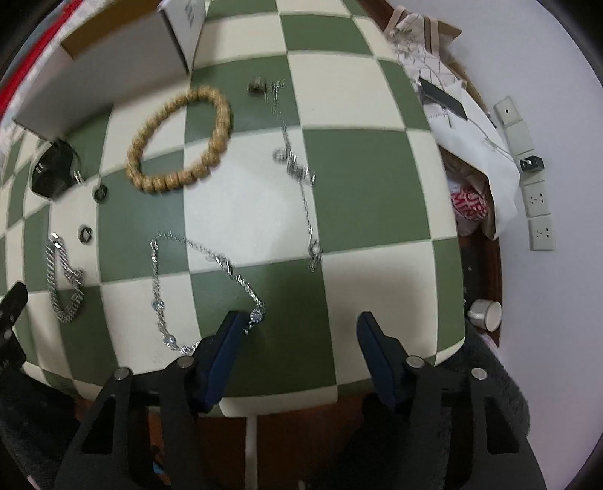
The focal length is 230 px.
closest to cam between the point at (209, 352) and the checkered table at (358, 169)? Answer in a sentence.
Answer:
The point at (209, 352) is nearer the lens.
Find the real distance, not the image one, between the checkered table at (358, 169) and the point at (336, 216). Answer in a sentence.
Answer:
They're about 3.3 cm apart.
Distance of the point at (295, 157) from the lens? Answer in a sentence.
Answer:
The depth is 12.7 cm.
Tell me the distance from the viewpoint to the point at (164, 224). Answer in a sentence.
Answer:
Its depth is about 12.0 cm.
